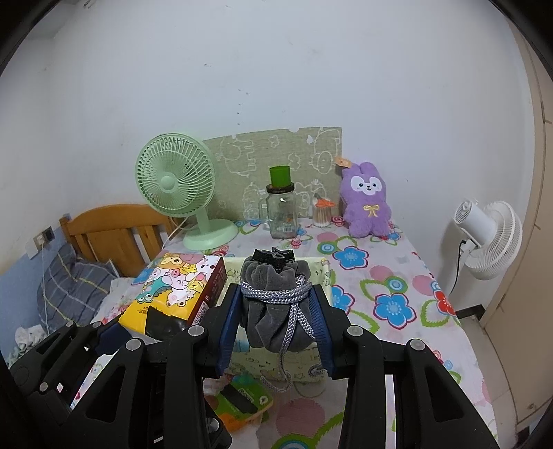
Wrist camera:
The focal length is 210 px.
Operator: Depth comparison between the bed @ (104, 235) and the grey velvet drawstring pouch @ (273, 296): which is farther?
Robot: bed
Operator: Which would the camera see as farther away: the cotton-swab pot @ (323, 212) or the green desk fan @ (175, 190)?
Robot: cotton-swab pot
Operator: Camera distance of the green cup @ (280, 177)? Measure in centimeters. Number only.
Robot: 50.5
Operator: Find the difference in distance from the camera, the tissue pack @ (172, 286) versus point (395, 346). Measure in centimeters. Number only.
Robot: 5.0
Operator: At what distance from the camera does point (360, 175) appear? Measure in centimeters. Number only.
Robot: 54.4
